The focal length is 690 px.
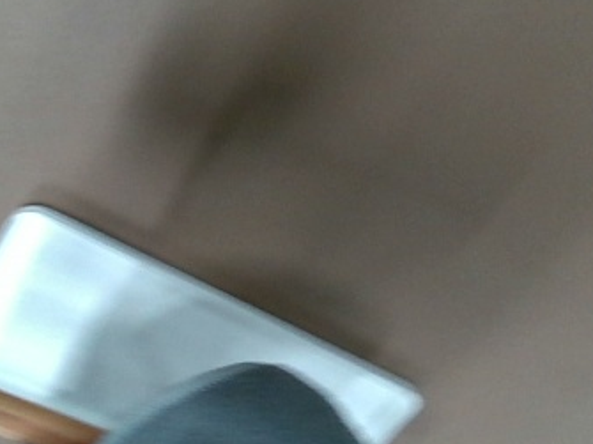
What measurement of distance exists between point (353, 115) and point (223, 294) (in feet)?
0.363

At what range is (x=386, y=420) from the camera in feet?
1.316

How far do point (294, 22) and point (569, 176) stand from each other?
0.159 metres

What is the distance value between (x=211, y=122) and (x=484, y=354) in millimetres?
207

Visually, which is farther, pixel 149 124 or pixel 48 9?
pixel 149 124

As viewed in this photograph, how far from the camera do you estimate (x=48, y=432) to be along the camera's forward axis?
244 millimetres

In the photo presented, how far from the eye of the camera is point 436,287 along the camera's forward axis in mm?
367

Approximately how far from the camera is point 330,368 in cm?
37.9

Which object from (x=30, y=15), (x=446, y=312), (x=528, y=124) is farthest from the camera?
(x=446, y=312)

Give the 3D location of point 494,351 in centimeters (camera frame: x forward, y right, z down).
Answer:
(39.4, 11.2, 7.3)

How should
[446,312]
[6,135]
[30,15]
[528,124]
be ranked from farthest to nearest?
[446,312], [528,124], [6,135], [30,15]

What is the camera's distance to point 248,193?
32.5 cm

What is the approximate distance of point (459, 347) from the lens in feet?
1.275

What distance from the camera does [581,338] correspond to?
0.399 metres

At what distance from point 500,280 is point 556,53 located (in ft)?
0.395

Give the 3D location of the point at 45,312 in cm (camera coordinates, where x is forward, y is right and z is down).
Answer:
(33.7, -12.6, 4.5)

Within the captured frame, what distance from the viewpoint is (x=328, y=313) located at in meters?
0.365

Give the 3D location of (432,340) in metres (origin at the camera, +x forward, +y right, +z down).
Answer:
(0.384, 0.075, 0.066)

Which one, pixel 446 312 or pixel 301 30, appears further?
pixel 446 312

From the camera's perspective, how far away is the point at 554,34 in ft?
1.022

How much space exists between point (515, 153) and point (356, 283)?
0.102 m

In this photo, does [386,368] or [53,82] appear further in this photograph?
[386,368]

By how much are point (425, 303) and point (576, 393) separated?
0.125 meters
